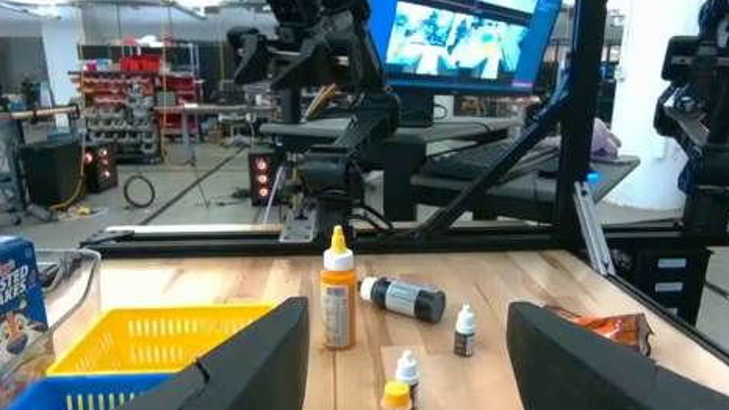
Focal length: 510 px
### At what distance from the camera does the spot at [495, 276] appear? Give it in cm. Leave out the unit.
50.2

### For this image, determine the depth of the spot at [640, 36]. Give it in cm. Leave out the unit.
285.2

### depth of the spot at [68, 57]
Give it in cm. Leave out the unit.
374.9

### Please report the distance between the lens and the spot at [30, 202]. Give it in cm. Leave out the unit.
308.6

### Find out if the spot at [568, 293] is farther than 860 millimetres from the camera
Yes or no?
No.

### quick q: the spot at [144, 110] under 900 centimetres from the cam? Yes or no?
Yes.

